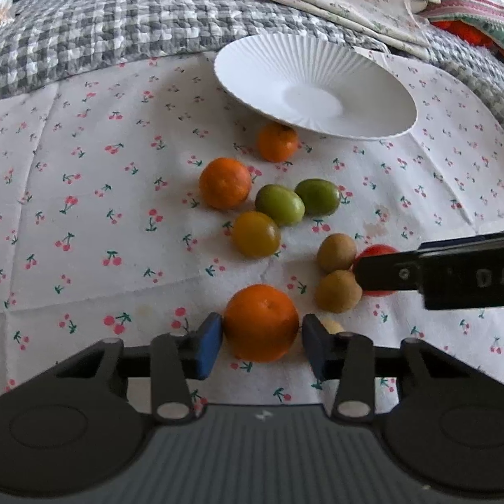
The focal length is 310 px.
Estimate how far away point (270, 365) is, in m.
0.170
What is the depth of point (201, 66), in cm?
31.2
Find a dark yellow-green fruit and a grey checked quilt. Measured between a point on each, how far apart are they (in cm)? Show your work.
Dark yellow-green fruit: pixel (336, 252), depth ≈ 19.4 cm
Grey checked quilt: pixel (101, 22), depth ≈ 27.6 cm
Offset across the image ≈ 39.2 cm
Depth offset = 27.6 - 19.4 = 8.2 cm
Distance = √(offset across the image² + depth offset²) = √(39.2² + 8.2²) = 40.0 cm
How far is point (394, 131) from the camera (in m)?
0.244
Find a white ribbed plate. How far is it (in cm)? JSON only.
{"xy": [302, 81], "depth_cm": 31.8}
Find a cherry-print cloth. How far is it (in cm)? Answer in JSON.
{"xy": [76, 228], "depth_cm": 19.8}
